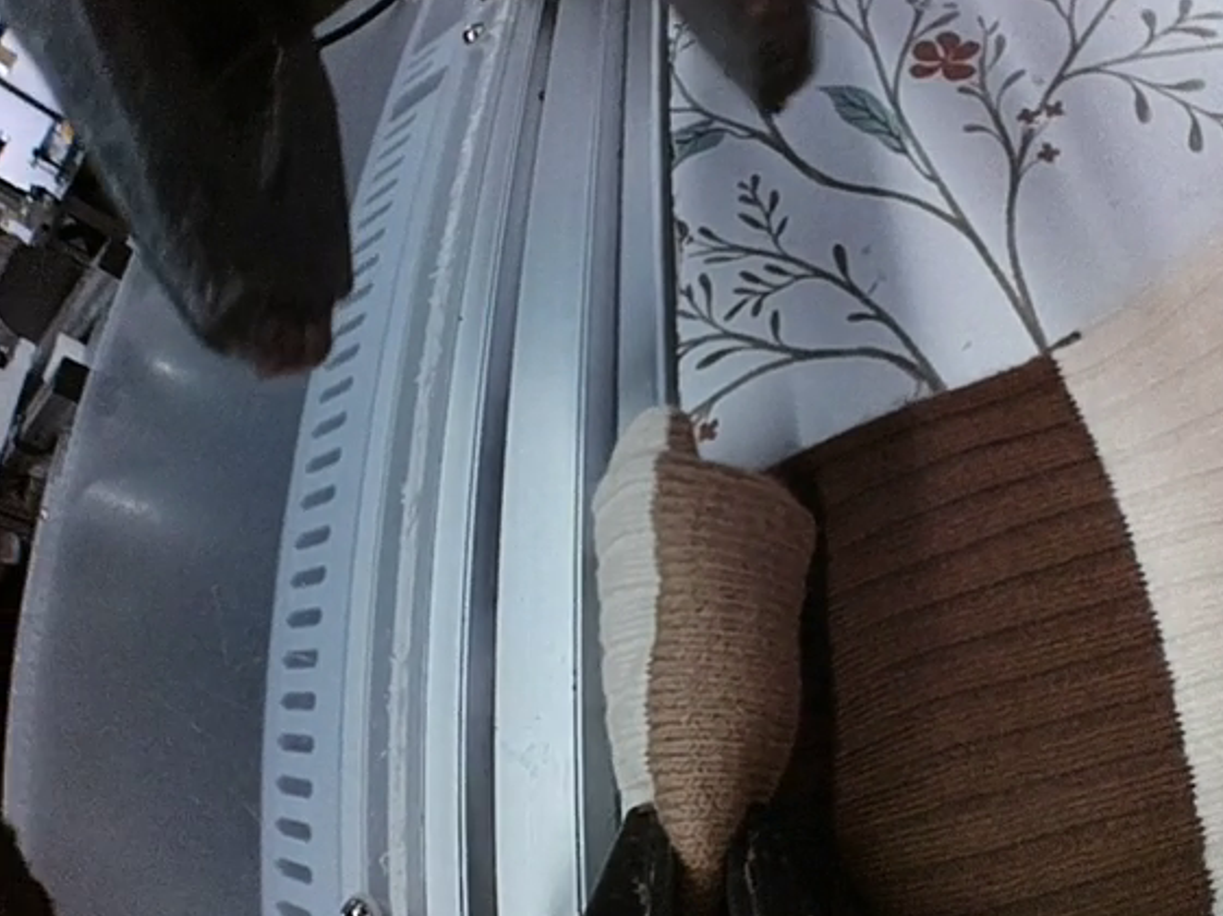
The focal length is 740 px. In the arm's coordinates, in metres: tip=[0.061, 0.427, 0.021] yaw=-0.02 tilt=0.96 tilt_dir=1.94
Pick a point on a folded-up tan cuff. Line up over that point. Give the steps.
Folded-up tan cuff: pixel (700, 611)
Spot straight below the gripper: (739, 826)
Offset right in the picture ≈ 0.008 m, after correcting for the viewing angle (in raw pixels, the point is left of the landing spot)
Offset up in the picture ≈ 0.028 m
Picture right, in the arm's axes = (cos(yaw), sin(yaw)) = (cos(-0.02), sin(-0.02)) = (1.000, -0.020)
Picture up, in the arm's axes = (-sin(yaw), cos(yaw)) = (0.020, 1.000)
Move = offset right × picture right + offset up × picture up = 0.008 × (1.000, -0.020) + 0.028 × (0.020, 1.000) = (0.009, 0.028) m
New position = tip + move = (0.061, 0.427) + (0.009, 0.028) = (0.070, 0.455) m
Length of the move = √(0.009² + 0.028²) = 0.029 m
Lined up to begin with (within 0.02 m)? 0.029 ≥ 0.02, so no
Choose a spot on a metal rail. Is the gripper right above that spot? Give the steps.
Metal rail: pixel (495, 478)
Spot straight below the gripper: (739, 826)
Offset right in the picture ≈ -0.055 m
Offset up in the picture ≈ 0.068 m
Picture right, in the arm's axes = (cos(yaw), sin(yaw)) = (cos(-0.02), sin(-0.02)) = (1.000, -0.020)
Picture up, in the arm's axes = (-sin(yaw), cos(yaw)) = (0.020, 1.000)
Move = offset right × picture right + offset up × picture up = -0.055 × (1.000, -0.020) + 0.068 × (0.020, 1.000) = (-0.054, 0.069) m
New position = tip + move = (0.061, 0.427) + (-0.054, 0.069) = (0.007, 0.496) m
Length of the move = √((-0.054)² + 0.069²) = 0.088 m
Lined up (within 0.02 m)? 0.088 ≥ 0.02, so no
